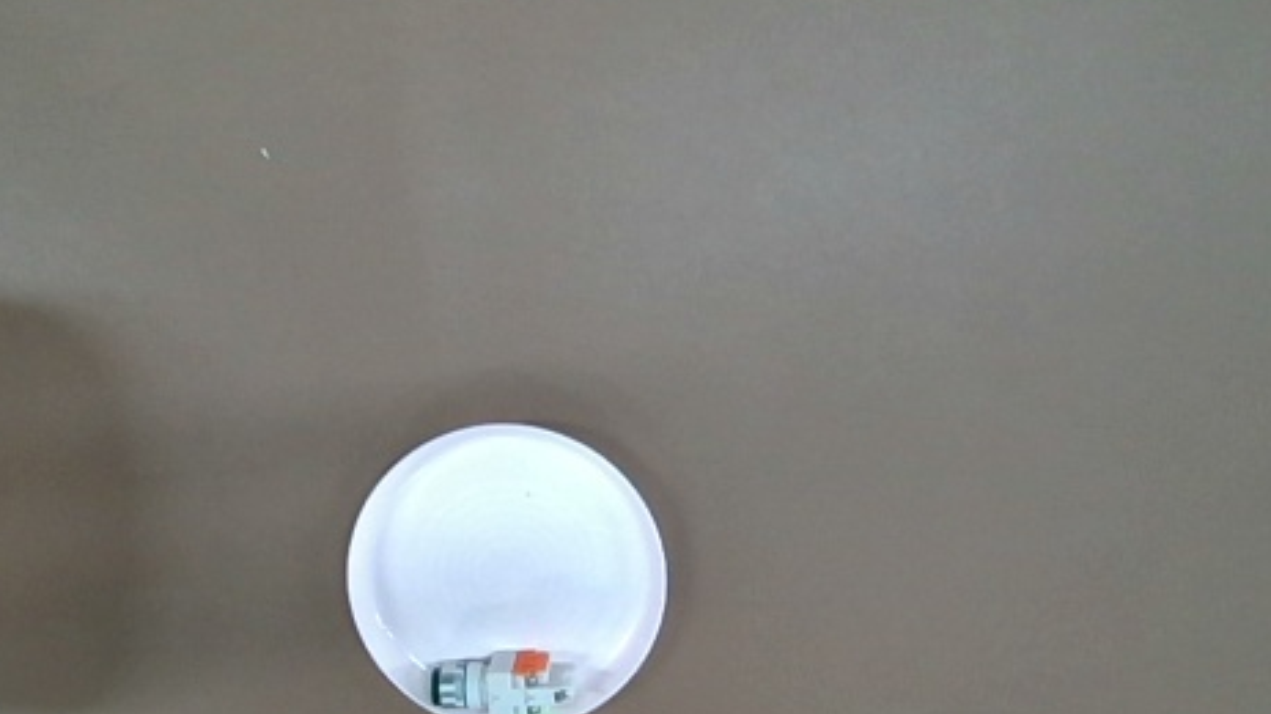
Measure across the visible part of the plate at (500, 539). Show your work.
Physical span ≈ 18.4 cm
Edge pixels: (350, 576), (665, 576)
Apparent span = 665 - 350 = 315 px
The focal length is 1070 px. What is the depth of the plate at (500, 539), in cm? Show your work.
Depth = focal length · physical span / apparent span = 1070 · 18.4 / 315 = 62.5 cm
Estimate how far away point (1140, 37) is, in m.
0.56
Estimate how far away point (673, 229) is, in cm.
58.9
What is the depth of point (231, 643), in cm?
64.7
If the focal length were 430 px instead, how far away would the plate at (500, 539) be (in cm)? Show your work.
Depth = focal length · physical span / apparent span = 430 · 18.4 / 315 = 25.1 cm
